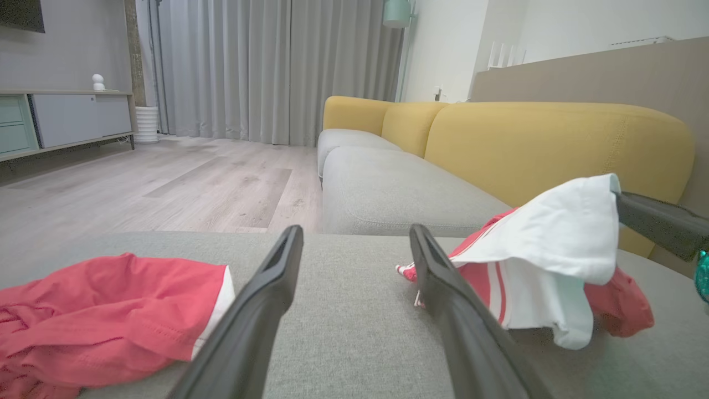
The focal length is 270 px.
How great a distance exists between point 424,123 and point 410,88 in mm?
1516

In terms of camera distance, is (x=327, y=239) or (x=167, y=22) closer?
(x=327, y=239)

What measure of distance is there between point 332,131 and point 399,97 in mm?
1396

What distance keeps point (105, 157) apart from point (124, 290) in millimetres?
2614

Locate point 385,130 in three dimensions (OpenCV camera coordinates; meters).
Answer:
(0.296, -0.776, 2.575)

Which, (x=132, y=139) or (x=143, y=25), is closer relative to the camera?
(x=132, y=139)

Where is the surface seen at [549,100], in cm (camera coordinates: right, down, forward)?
(85.5, -48.9, 115.8)

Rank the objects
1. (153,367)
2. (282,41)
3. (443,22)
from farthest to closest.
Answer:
(282,41)
(443,22)
(153,367)

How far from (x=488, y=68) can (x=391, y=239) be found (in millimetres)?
1698

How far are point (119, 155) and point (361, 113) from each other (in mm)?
2140

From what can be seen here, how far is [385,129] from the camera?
262.4cm

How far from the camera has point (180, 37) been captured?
3.012 meters

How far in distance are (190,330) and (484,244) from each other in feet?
0.753

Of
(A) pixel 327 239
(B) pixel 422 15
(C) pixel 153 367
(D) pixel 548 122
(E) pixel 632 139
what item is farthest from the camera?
(B) pixel 422 15

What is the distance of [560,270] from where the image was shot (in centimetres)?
17.0

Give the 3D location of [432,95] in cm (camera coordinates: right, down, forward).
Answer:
(68.7, -102.4, 236.4)

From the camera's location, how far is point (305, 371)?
0.210 m

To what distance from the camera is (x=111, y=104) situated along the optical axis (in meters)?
2.067

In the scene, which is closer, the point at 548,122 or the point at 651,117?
the point at 651,117

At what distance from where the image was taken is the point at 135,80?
99.11 inches

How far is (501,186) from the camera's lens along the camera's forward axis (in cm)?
95.8

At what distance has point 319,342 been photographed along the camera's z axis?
23.6cm

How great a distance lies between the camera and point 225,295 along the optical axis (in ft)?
0.733
